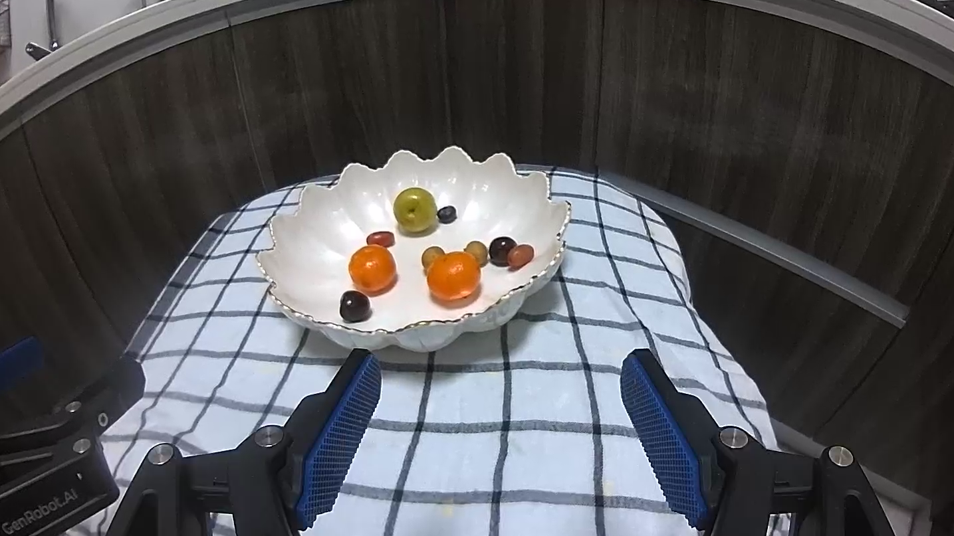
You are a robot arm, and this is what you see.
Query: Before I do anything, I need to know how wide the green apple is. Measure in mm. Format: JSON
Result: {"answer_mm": 47}
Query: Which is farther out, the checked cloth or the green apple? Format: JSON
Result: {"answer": "green apple"}
